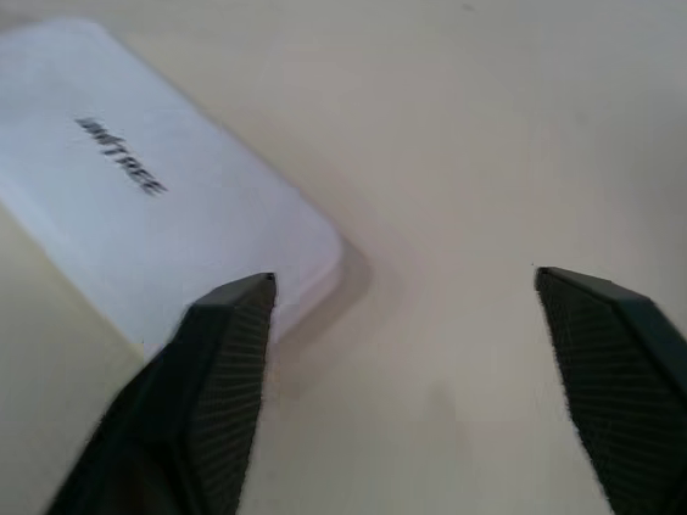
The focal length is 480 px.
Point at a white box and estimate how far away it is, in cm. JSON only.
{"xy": [146, 202], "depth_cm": 17.3}
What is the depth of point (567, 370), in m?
0.089
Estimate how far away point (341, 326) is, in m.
0.186
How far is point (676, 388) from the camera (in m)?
0.060
